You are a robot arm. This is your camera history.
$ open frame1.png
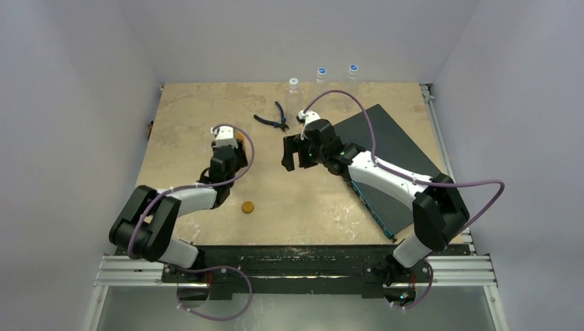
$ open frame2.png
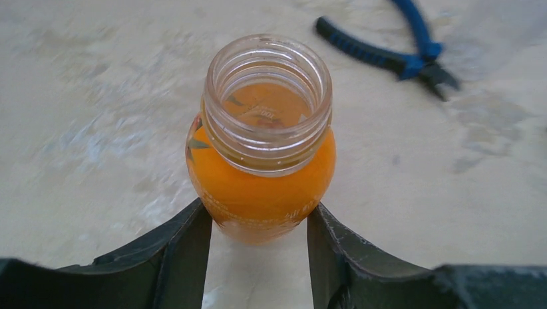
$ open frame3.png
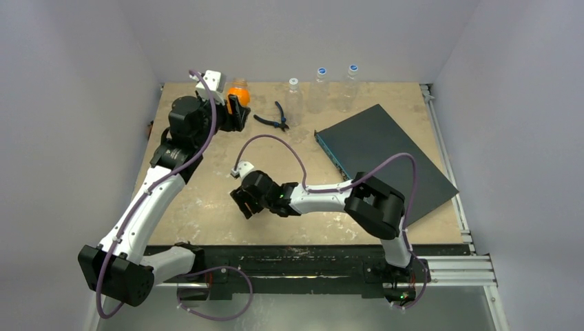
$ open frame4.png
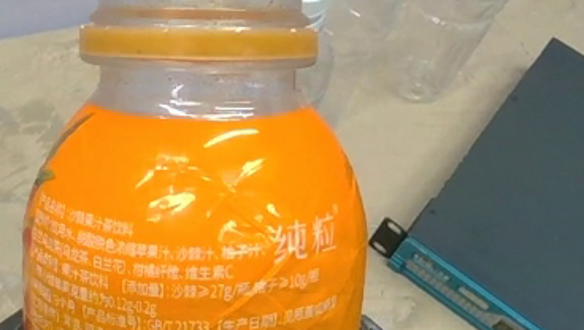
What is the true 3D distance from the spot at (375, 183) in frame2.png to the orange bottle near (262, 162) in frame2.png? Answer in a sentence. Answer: In the real scene, the spot at (375, 183) in frame2.png and the orange bottle near (262, 162) in frame2.png are separated by 17.4cm, point to point.
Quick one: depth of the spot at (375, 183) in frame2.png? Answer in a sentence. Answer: Measured from the camera, the spot at (375, 183) in frame2.png is 23.9cm away.
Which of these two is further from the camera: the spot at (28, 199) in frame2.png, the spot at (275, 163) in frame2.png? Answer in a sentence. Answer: Of the spot at (28, 199) in frame2.png and the spot at (275, 163) in frame2.png, the more remote from the camera is the spot at (28, 199) in frame2.png.
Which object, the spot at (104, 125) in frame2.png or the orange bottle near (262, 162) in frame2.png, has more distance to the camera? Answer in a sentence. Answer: Looking at the spot at (104, 125) in frame2.png and the orange bottle near (262, 162) in frame2.png, the one further back is the spot at (104, 125) in frame2.png.
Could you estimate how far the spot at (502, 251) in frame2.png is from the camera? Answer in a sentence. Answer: The distance between the lens and the spot at (502, 251) in frame2.png is 22.6cm.
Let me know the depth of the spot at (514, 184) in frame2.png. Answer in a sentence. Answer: The range from the camera to the spot at (514, 184) in frame2.png is 25.1cm.
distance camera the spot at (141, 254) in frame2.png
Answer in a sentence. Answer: The distance between the lens and the spot at (141, 254) in frame2.png is 7.8cm.
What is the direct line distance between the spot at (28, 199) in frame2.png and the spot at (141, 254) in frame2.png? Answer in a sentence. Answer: A straight line from the spot at (28, 199) in frame2.png to the spot at (141, 254) in frame2.png would be 19.3cm long.
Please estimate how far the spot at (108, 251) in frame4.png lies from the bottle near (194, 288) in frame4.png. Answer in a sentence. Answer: Measured point to point, the spot at (108, 251) in frame4.png and the bottle near (194, 288) in frame4.png are 1.4cm apart.
